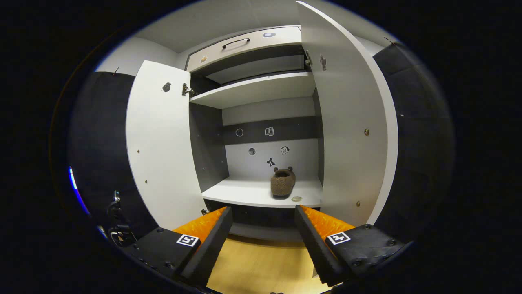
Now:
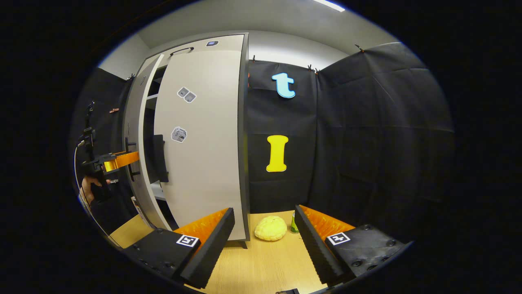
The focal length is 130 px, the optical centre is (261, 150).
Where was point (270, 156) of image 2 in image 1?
hidden
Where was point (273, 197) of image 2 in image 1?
hidden
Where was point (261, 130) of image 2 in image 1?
hidden
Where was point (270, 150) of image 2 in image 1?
hidden
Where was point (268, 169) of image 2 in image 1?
hidden
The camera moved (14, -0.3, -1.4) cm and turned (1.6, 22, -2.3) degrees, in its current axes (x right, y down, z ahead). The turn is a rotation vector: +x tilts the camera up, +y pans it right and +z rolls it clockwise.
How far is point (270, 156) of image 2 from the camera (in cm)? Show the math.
Same point in image 1: hidden, so can't triangulate
Depth ≈ 99.7 cm
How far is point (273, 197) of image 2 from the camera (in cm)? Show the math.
Same point in image 1: hidden, so can't triangulate
Depth ≈ 105.3 cm
